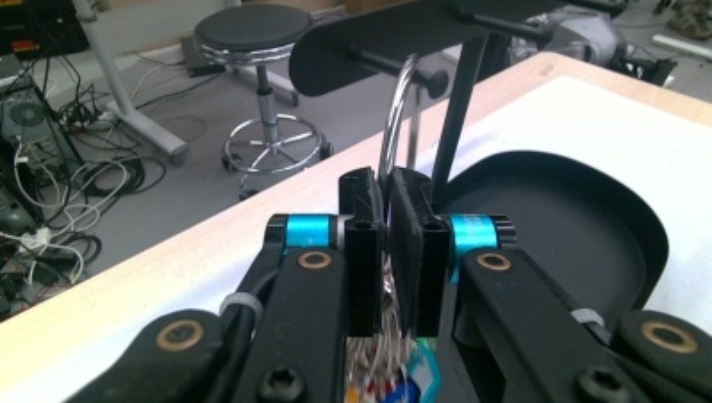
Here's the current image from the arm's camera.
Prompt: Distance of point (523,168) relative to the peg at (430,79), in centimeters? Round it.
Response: 30 centimeters.

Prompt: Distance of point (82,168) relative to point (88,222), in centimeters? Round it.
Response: 26 centimeters.

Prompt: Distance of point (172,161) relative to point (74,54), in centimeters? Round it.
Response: 122 centimeters.

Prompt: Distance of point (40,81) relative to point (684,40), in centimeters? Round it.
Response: 344 centimeters.

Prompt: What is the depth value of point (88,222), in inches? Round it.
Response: 47 inches.

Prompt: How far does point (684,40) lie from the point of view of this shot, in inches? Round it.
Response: 89 inches.

